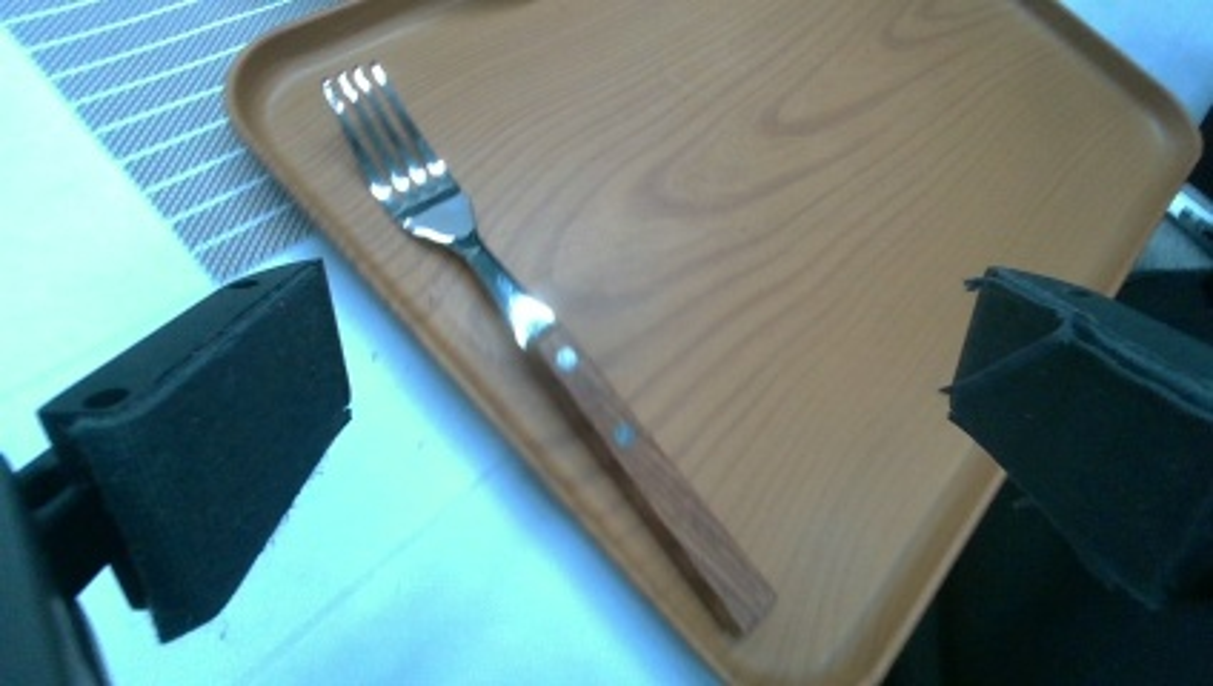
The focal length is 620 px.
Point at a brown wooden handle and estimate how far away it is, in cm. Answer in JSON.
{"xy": [730, 587], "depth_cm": 17.4}
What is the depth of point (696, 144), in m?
0.239
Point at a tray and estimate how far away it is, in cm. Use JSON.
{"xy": [750, 170], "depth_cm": 24.0}
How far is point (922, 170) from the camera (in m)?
0.265
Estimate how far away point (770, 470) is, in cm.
19.2
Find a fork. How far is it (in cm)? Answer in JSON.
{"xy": [410, 178], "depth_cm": 19.9}
